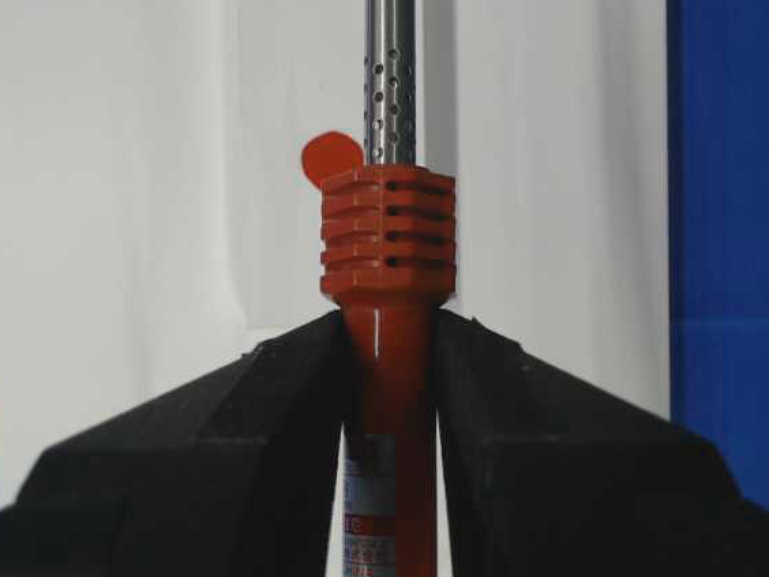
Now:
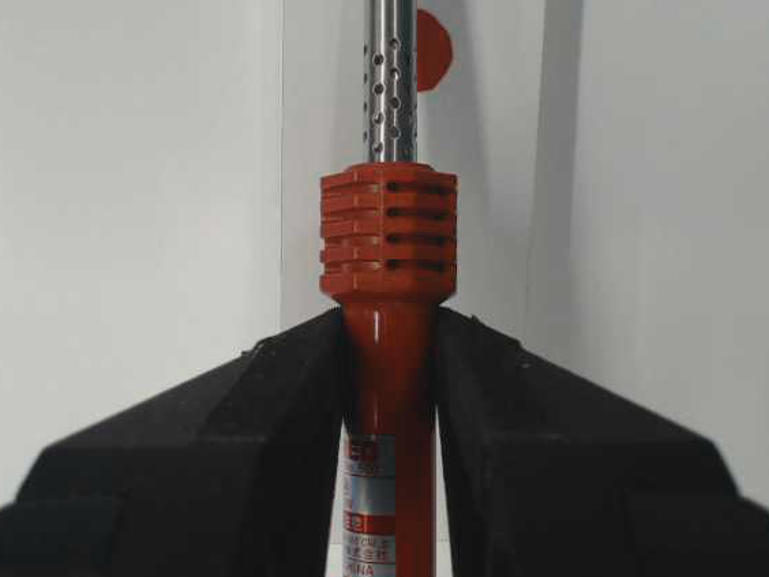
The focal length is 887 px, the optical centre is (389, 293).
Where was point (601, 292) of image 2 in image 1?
[490, 153]
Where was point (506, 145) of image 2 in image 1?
hidden
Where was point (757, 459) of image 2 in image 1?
[622, 282]
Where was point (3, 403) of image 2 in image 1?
[37, 254]
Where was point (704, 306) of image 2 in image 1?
[569, 162]
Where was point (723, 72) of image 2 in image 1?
out of view
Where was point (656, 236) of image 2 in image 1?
[528, 109]
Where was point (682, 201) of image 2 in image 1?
[545, 82]
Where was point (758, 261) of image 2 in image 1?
[607, 126]
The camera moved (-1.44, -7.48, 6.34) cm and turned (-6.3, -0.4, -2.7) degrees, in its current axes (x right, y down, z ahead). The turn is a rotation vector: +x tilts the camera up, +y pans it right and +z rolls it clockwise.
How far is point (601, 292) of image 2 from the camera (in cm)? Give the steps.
Match in image 1: (490, 153)
Lens distortion: small
With the camera's turn undone = (490, 153) rotated by (6.3, 0.4, 2.7) degrees = (508, 56)
Disparity in y = 56 − 292 = -236 px
Pixels from centre = 56 − 293 = -237 px
Depth = (focal length × move down − pixels from centre × move ahead) / disparity = (887 × (-7.48) − (-237) × 6.34) / (-236) = (-6634.76 − (-1502.58)) / (-236) = -5132.18 / (-236) = 21.7 cm
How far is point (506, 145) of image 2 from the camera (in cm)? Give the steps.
Match in image 1: hidden, so can't triangulate
Depth ≈ 19.8 cm
